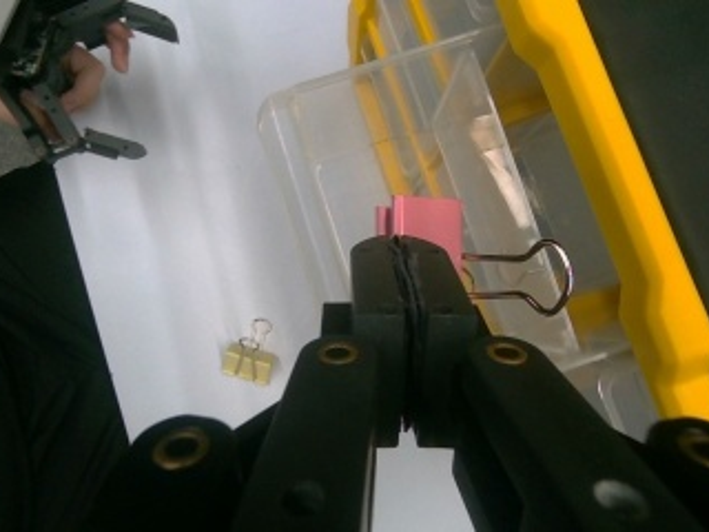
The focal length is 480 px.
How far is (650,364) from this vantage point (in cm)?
14.6

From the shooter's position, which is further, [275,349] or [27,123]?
[275,349]

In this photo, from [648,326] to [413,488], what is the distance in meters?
0.35

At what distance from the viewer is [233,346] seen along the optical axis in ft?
1.41

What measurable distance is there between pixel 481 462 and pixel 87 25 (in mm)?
411

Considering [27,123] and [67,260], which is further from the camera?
[67,260]

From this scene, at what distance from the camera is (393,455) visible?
0.44 meters

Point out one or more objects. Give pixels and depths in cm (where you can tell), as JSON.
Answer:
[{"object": "pink binder clip", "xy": [426, 227], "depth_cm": 14.9}, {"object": "drawer", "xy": [353, 167]}]

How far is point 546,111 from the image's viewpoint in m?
0.25

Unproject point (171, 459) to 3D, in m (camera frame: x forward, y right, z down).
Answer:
(0.057, -0.022, 0.023)

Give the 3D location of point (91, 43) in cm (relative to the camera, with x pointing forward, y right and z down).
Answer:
(38.0, -20.8, -17.7)

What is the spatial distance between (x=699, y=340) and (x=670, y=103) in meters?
0.07

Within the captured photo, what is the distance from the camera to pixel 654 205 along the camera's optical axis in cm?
14.1

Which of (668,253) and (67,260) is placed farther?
(67,260)

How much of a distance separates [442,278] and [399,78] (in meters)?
0.11

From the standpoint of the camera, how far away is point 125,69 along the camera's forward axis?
0.39 metres

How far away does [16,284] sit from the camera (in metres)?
0.50

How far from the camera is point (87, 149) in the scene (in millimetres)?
356
